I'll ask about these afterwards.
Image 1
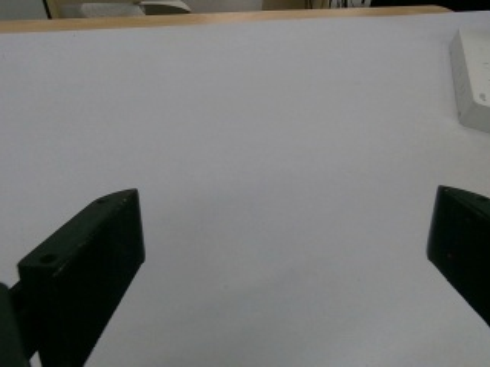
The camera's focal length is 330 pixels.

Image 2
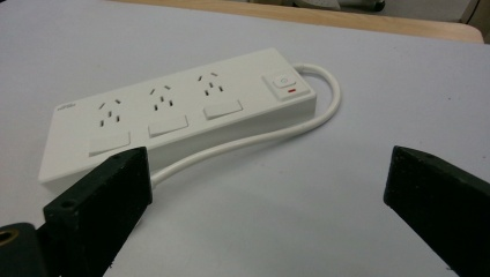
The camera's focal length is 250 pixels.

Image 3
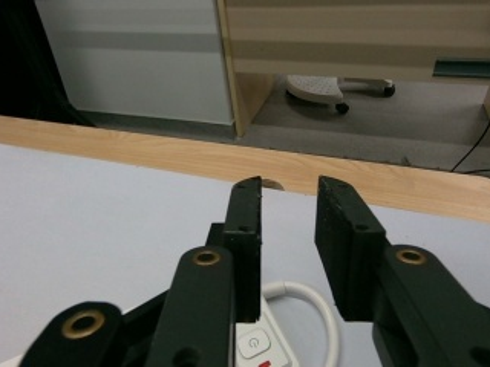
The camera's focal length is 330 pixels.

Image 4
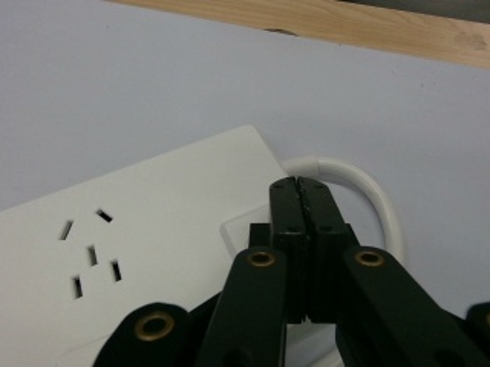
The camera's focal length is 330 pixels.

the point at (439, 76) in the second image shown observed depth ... 24.2 centimeters
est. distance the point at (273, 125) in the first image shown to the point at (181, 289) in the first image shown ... 15.4 centimeters
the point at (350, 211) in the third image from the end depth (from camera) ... 16.1 centimeters
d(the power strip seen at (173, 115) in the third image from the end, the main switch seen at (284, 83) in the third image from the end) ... 9.5 centimeters
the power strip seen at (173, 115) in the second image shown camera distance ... 19.8 centimeters
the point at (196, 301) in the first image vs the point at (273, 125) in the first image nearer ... The point at (196, 301) in the first image
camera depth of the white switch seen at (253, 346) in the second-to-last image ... 19.2 centimeters
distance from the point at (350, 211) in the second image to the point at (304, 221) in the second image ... 3.1 centimeters
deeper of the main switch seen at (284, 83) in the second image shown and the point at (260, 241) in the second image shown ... The main switch seen at (284, 83) in the second image shown
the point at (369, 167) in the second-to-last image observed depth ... 38.5 centimeters
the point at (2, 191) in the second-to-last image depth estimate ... 38.5 centimeters
